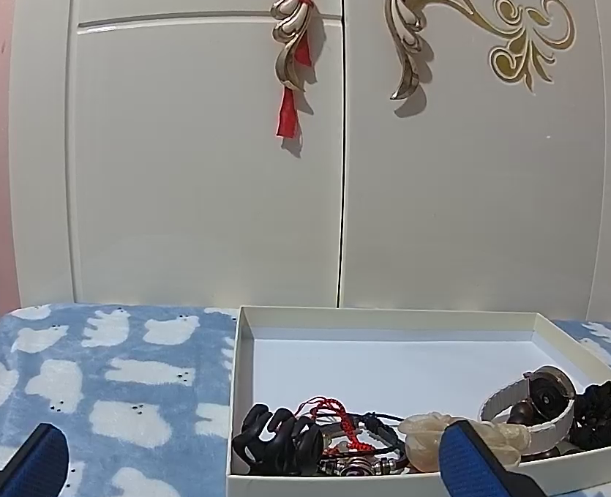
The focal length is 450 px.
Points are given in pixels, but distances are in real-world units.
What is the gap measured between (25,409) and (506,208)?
0.56m

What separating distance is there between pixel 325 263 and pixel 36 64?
0.42m

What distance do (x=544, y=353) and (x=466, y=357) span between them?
10.3 cm

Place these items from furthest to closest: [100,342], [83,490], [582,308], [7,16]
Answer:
[7,16] > [582,308] > [100,342] > [83,490]

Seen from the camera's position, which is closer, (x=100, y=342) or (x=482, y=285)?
(x=100, y=342)

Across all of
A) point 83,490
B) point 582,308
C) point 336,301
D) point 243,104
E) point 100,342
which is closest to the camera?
point 83,490

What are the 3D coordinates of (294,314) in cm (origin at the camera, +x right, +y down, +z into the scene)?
(-1.0, 6.3, 42.9)

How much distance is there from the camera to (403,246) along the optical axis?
20.60 inches

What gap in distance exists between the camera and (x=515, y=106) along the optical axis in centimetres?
51.2

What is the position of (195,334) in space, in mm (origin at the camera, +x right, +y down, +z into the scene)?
(-106, 83, 424)

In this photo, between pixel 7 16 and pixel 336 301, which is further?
pixel 7 16

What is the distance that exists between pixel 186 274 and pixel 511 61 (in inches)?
19.15

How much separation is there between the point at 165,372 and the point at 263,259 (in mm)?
198

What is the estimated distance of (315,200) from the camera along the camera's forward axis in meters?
0.51

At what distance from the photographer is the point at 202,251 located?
1.646ft

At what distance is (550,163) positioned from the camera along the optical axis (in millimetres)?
533

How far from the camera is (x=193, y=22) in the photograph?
1.487 feet

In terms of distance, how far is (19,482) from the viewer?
0.217 ft

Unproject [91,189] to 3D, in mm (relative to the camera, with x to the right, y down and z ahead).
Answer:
(-242, -72, 475)

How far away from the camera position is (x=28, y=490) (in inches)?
2.72

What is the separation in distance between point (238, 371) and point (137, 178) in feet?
0.86

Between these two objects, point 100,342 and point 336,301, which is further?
point 336,301

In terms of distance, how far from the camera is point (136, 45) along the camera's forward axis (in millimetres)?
451
